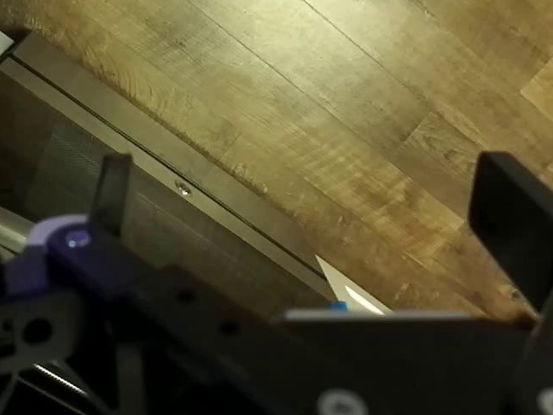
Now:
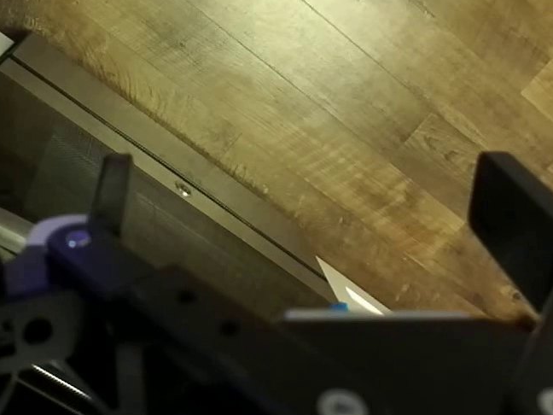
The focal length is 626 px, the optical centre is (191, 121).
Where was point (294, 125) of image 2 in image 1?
[294, 124]
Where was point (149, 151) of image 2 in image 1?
[149, 150]
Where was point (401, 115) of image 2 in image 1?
[400, 114]
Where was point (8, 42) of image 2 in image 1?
[8, 41]
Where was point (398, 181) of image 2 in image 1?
[398, 180]
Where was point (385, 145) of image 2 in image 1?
[384, 144]
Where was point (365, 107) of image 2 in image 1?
[365, 106]
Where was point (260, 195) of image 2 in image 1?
[260, 194]
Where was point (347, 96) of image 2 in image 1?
[347, 95]
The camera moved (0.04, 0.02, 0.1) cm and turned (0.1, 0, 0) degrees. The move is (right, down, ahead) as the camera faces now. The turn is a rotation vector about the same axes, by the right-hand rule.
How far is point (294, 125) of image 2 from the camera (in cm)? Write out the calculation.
Match in image 1: (294, 124)
Lens distortion: small
Corrected for the turn = (294, 124) rotated by (-0.1, 0, 0) degrees = (294, 125)
Parallax in x = 294 - 294 = 0 px, too small to triangulate
Depth by eye ≈ 146.7 cm
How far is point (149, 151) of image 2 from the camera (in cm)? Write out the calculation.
Match in image 1: (149, 150)
Lens distortion: small
Corrected for the turn = (149, 150) rotated by (-0.1, 0, 0) degrees = (149, 151)
Parallax in x = 149 - 149 = 0 px, too small to triangulate
Depth by eye ≈ 120.5 cm
